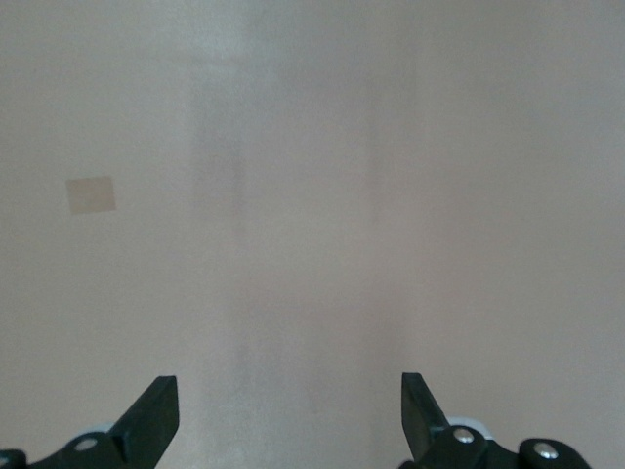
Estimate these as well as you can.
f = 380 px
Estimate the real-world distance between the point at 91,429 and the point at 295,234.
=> 20.0 cm
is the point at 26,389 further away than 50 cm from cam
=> no
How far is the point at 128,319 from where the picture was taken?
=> 26.5 cm
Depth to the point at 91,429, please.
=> 26.5 cm
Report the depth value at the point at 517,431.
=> 31.0 cm
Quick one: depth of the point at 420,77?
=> 28.2 cm
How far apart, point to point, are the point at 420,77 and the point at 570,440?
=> 32.4 cm
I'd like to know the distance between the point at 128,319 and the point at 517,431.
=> 31.9 cm
